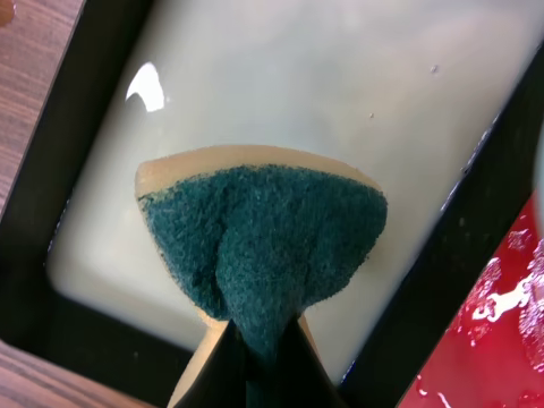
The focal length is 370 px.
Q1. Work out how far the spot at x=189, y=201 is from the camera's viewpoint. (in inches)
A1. ~3.0 in

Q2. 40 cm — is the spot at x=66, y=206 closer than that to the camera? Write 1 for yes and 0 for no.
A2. 1

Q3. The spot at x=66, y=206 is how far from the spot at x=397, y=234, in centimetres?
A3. ~16.6 cm

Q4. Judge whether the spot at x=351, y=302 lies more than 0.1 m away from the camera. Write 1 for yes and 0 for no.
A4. 1

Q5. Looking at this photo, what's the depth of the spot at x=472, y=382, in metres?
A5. ~0.208 m

